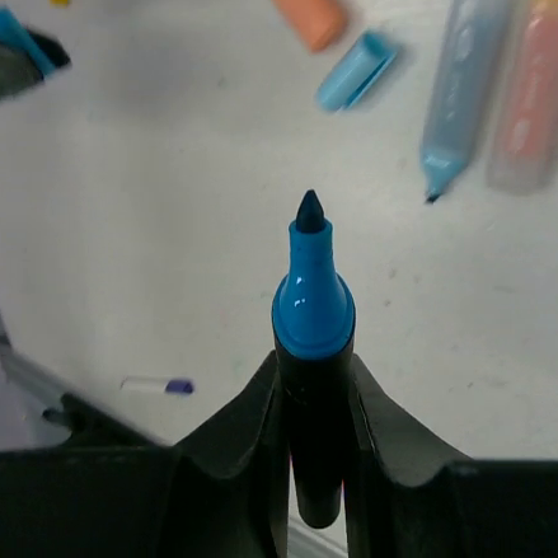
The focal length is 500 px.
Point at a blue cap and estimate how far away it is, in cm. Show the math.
Position in the image: (371, 55)
Endpoints: (325, 110), (385, 38)
Apparent size = √((385 - 325)² + (110 - 38)²) = 94 px
True size ≈ 4.4 cm
Depth = focal length × true size / apparent size = 500 × 4.4 / 94 = 23.4 cm
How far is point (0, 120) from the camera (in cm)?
50.8
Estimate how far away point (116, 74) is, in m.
0.37
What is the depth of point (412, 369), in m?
0.31
